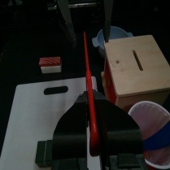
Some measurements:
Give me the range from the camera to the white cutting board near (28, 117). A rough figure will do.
0.36 m.
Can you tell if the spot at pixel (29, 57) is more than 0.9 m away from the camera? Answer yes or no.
No.
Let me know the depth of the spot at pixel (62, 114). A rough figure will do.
0.37 m.
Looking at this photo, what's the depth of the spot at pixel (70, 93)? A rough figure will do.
0.40 m.
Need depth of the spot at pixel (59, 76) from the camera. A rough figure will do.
0.44 m.
